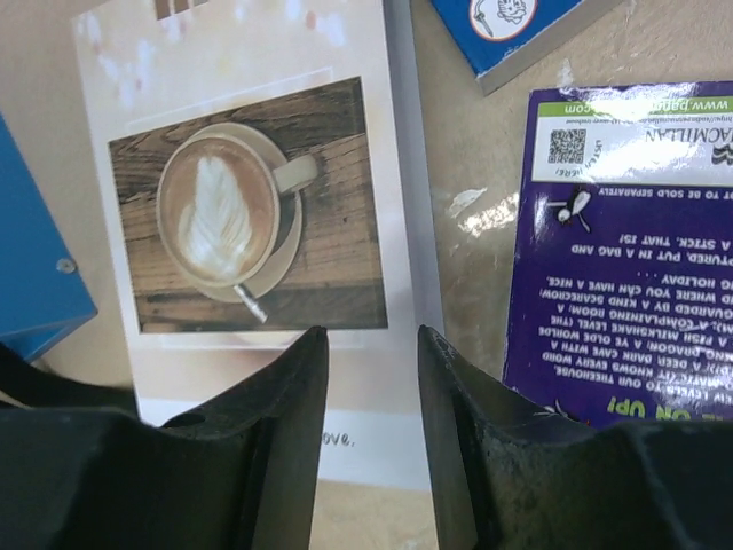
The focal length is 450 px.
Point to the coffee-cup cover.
x=253, y=195

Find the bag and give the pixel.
I can't find the bag in this picture.

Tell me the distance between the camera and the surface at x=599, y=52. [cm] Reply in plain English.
I'd say 17.1 cm.

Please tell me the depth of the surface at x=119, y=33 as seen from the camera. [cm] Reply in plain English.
Its depth is about 19.9 cm.

